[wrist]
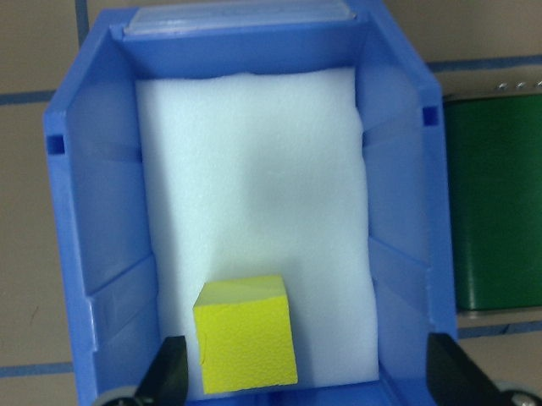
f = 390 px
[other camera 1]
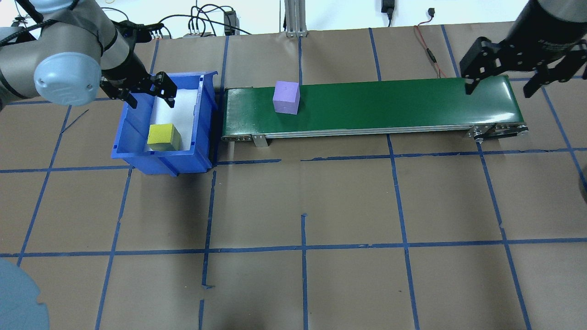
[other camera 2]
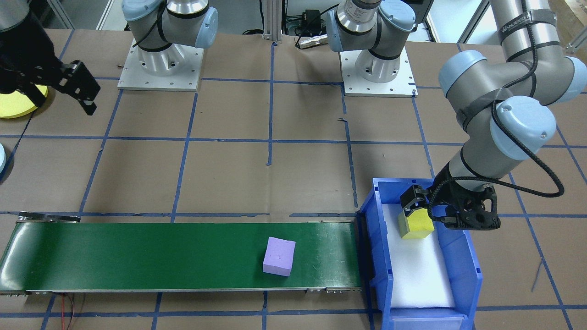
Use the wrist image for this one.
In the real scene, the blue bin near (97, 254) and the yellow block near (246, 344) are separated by 4 in, point to point.
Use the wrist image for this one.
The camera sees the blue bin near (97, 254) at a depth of 9 in.
